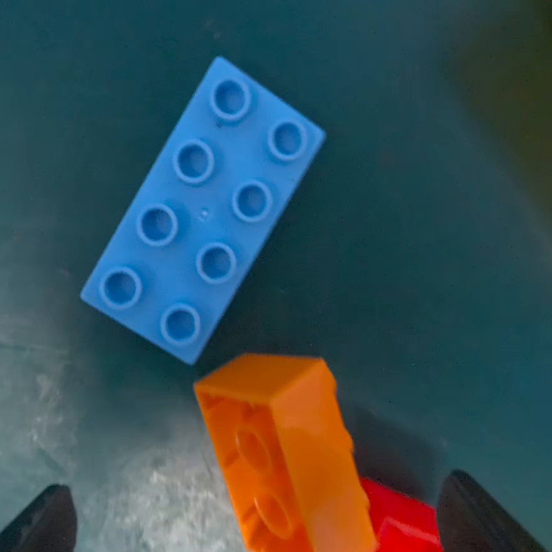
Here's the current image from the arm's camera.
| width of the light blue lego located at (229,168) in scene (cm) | 3 |
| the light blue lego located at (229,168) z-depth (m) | 0.11 |
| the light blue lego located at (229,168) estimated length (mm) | 65 |
